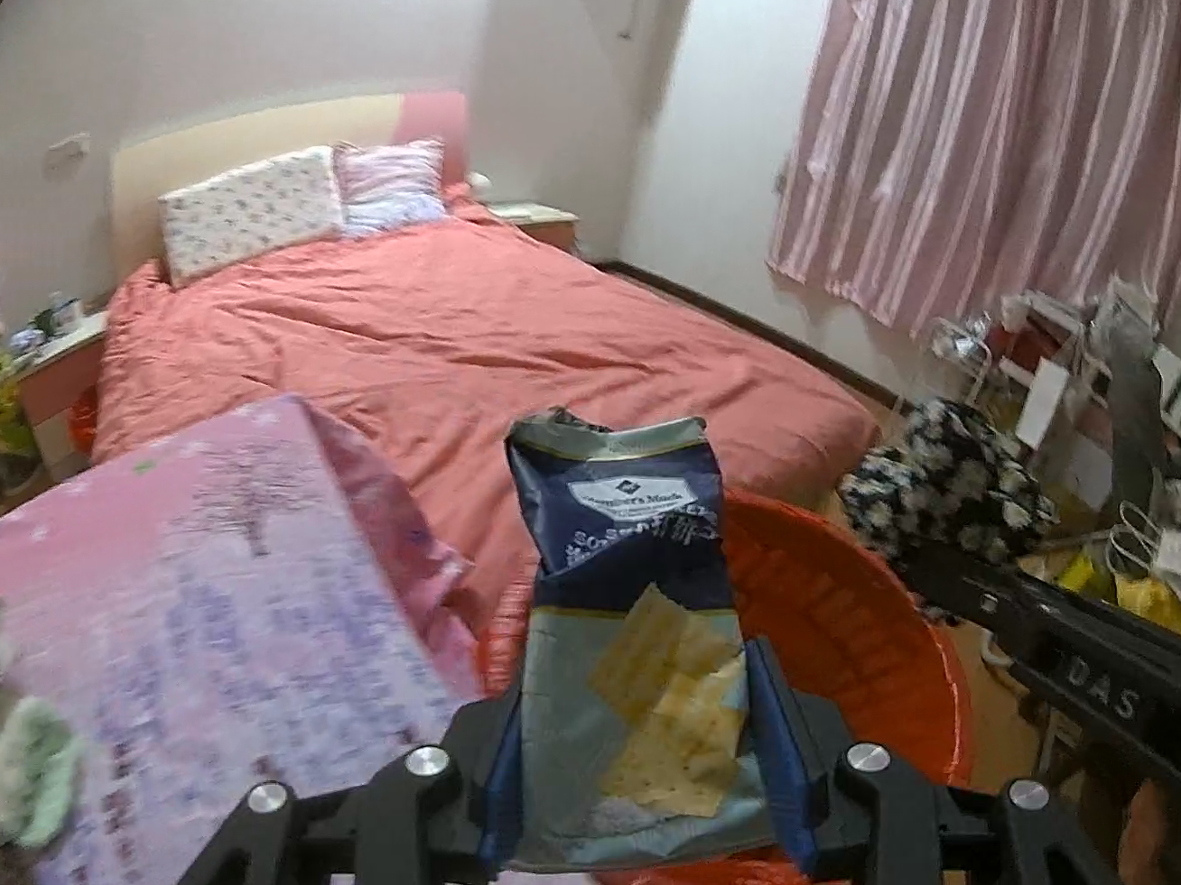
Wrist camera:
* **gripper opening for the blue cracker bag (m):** 0.042
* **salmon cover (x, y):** column 438, row 361
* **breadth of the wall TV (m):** not in this picture
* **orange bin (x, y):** column 842, row 601
